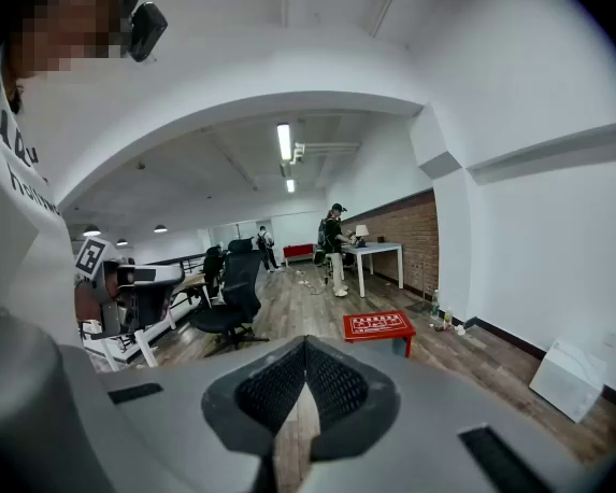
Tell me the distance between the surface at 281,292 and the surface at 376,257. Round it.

2.2 m.

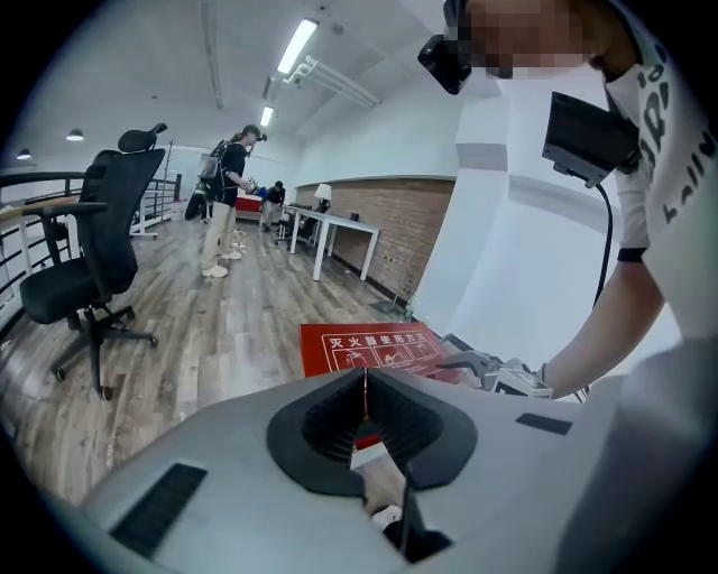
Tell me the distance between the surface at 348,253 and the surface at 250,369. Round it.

1.9 m.

